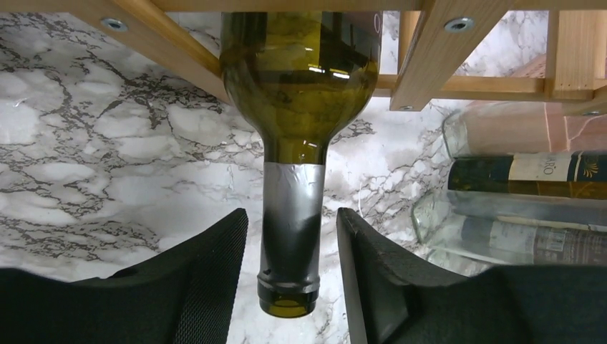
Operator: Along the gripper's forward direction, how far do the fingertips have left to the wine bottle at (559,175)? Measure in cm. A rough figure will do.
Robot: Around 10 cm to go.
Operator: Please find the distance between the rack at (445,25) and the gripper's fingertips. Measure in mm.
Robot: It's 99 mm.
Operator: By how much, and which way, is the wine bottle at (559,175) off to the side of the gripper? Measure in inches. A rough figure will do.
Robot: Roughly 10 in right.
